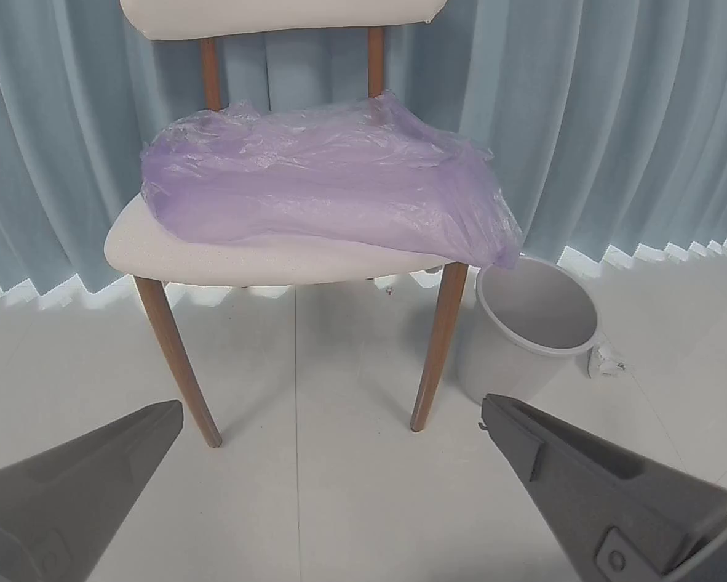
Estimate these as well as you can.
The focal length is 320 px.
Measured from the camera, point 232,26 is 34 centimetres away.
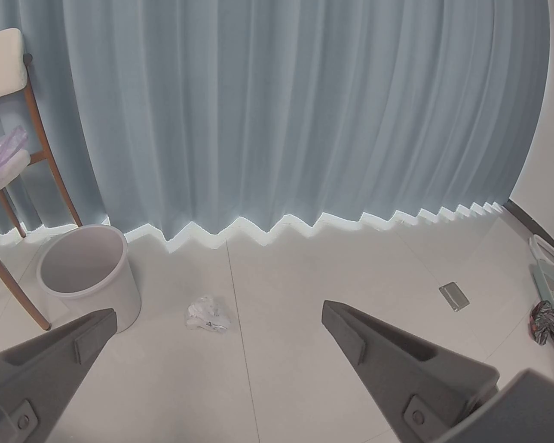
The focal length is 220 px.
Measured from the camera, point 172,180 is 66 centimetres away.
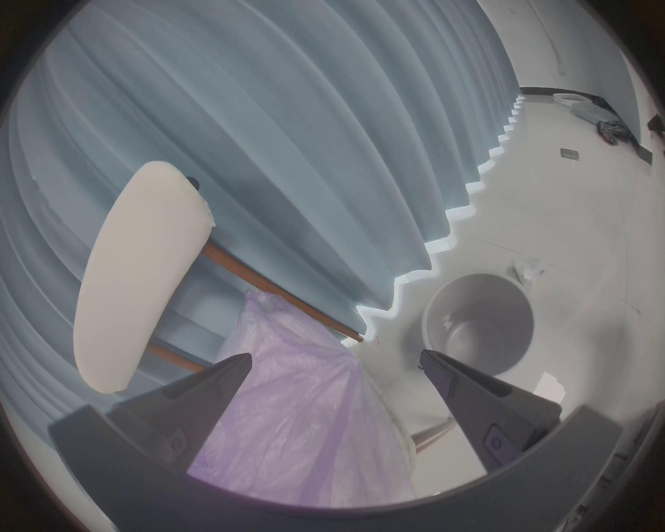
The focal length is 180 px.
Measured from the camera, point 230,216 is 32 centimetres away.
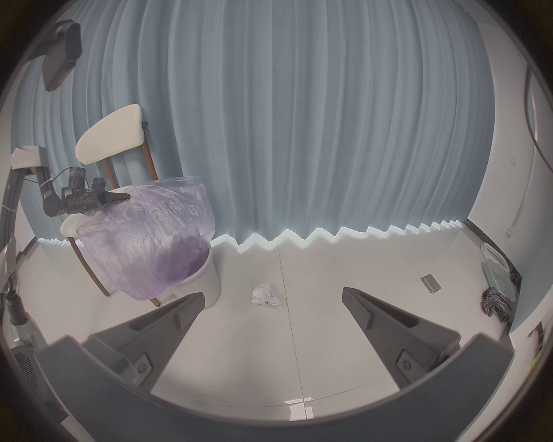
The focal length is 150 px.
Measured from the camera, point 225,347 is 41 centimetres away.
